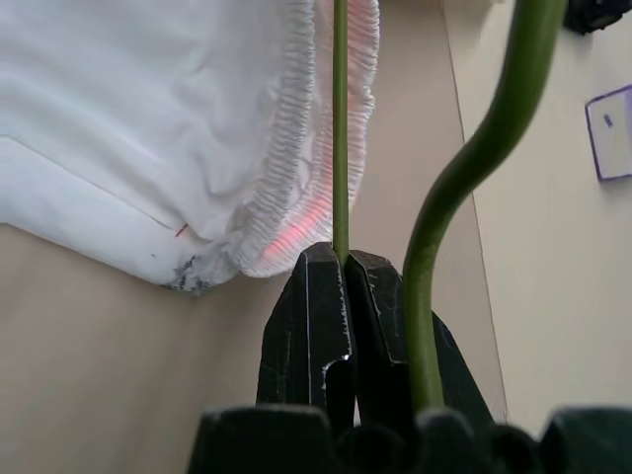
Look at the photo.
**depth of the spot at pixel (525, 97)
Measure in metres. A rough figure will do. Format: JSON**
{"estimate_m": 0.05}

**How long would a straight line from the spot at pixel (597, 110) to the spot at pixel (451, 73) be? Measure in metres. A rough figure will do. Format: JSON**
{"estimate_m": 0.24}

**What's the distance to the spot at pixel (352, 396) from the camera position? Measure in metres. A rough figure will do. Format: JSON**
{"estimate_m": 0.06}

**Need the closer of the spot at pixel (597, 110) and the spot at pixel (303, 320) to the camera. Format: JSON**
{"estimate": "spot at pixel (303, 320)"}

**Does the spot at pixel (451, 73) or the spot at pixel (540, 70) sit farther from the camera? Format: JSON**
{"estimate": "spot at pixel (451, 73)"}

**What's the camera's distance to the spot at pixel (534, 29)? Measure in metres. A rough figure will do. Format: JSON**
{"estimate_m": 0.05}

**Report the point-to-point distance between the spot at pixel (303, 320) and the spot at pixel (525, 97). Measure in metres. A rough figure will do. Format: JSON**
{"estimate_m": 0.04}

